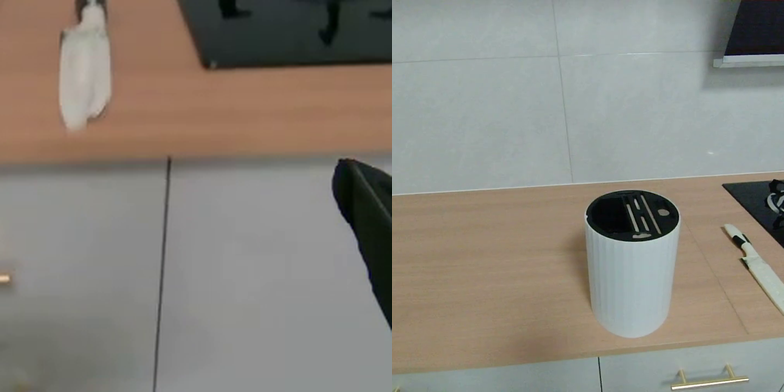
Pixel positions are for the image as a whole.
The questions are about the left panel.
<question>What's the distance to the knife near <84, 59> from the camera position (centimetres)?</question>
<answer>39.3</answer>
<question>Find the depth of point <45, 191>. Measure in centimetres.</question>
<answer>37.1</answer>
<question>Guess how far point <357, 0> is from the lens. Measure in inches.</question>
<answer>22.1</answer>
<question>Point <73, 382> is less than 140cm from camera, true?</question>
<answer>Yep.</answer>
